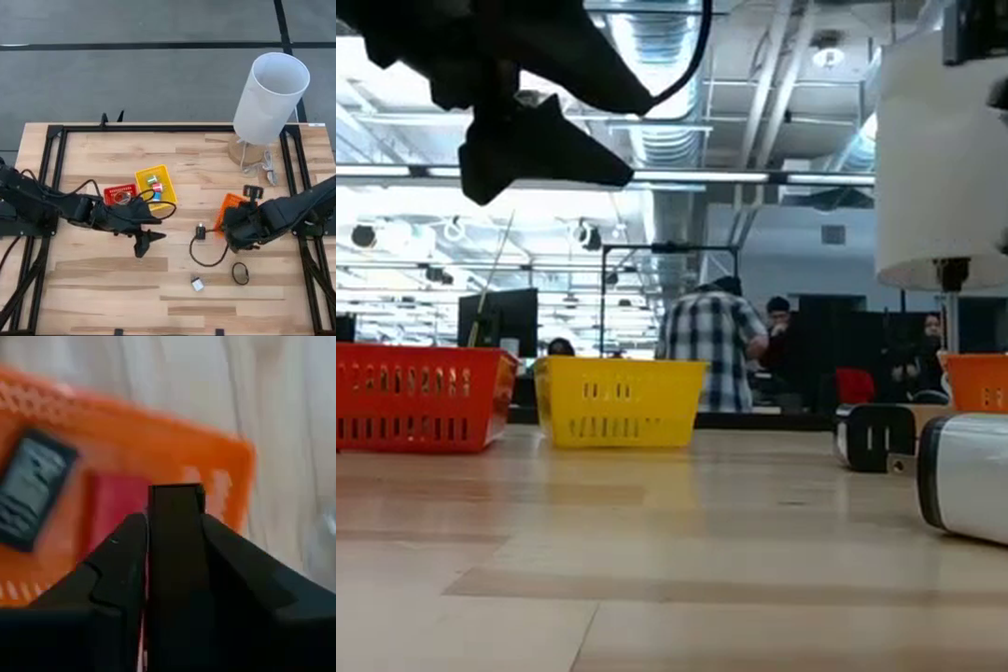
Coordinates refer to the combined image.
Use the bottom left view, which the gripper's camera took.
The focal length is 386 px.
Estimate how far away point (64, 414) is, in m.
0.215
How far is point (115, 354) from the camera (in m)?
0.234
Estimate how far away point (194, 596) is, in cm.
7.3
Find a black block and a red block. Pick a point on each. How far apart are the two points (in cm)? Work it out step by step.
Black block: pixel (26, 496), depth ~ 20.2 cm
Red block: pixel (108, 512), depth ~ 21.6 cm
Gap in the image plane ~ 4.3 cm
Depth gap = 21.6 - 20.2 = 1.4 cm
Total distance = sqrt(gap in the image plane**2 + depth gap**2) = sqrt(4.3**2 + 1.4**2) = 4.5 cm
